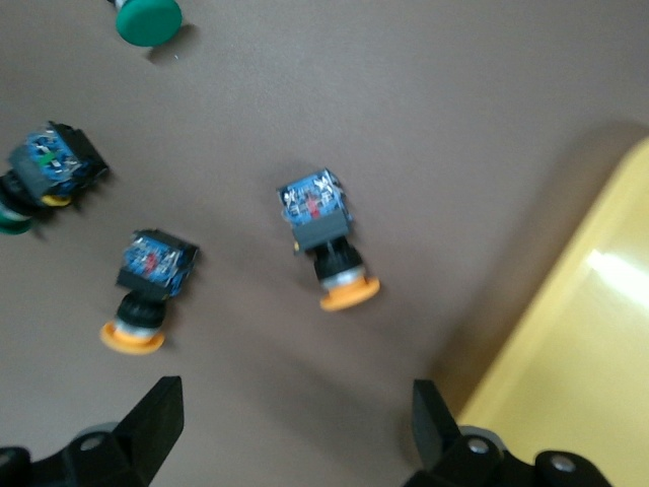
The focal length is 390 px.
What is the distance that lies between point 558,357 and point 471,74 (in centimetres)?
18.8

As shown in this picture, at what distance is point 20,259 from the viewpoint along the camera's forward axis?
11.25 inches

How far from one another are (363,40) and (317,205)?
0.353ft

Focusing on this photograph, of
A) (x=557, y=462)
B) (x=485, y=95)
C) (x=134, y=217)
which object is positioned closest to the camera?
(x=557, y=462)

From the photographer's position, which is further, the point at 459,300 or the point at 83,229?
the point at 83,229

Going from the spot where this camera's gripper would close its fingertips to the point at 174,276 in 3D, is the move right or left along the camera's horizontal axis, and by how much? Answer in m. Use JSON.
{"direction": "left", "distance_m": 0.086}

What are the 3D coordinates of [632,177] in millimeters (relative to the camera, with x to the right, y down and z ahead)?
(173, -39, 220)

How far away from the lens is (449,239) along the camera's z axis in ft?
0.827

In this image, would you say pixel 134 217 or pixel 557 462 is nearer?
pixel 557 462

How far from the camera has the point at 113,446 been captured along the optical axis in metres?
0.106

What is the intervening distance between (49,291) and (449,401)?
0.299 m

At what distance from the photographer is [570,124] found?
0.234 m

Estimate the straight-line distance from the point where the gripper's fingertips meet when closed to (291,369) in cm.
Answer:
11.7

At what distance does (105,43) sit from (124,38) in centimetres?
3.9

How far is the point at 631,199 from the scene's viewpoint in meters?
0.235

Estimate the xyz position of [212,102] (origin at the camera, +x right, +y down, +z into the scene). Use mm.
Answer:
(-75, -93, 255)

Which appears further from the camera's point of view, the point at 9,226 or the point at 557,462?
the point at 9,226

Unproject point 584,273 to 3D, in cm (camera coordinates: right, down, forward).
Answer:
(16.1, 1.8, 24.4)

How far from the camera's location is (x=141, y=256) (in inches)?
9.62

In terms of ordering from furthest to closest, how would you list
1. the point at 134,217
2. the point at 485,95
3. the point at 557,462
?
the point at 134,217 > the point at 485,95 > the point at 557,462

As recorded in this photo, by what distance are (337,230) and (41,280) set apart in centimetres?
22.7

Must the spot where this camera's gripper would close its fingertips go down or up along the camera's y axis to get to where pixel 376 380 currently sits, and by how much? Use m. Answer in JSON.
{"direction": "down", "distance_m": 0.034}

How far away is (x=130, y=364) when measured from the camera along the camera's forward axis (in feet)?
0.949

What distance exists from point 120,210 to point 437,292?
22.5cm

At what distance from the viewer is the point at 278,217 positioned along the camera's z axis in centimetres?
26.2

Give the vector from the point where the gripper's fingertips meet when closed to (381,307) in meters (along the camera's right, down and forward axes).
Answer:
(0.047, -0.018, 0.100)

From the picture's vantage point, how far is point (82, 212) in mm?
276
